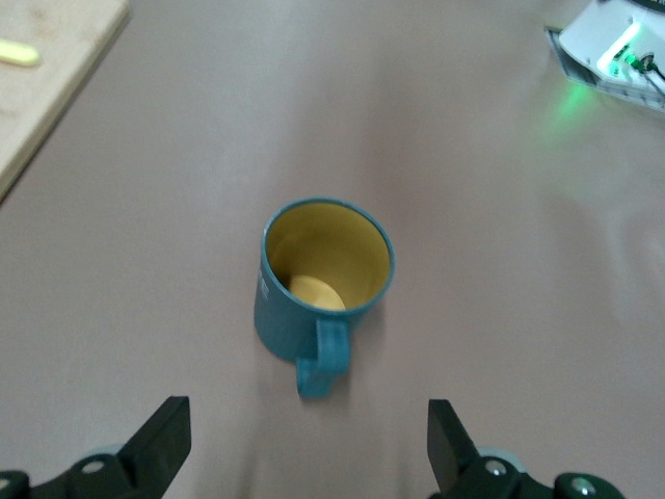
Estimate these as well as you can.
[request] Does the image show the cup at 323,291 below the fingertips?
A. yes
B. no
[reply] B
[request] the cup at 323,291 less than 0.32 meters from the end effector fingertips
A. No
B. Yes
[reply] B
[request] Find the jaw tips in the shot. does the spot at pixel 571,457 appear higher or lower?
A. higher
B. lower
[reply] B
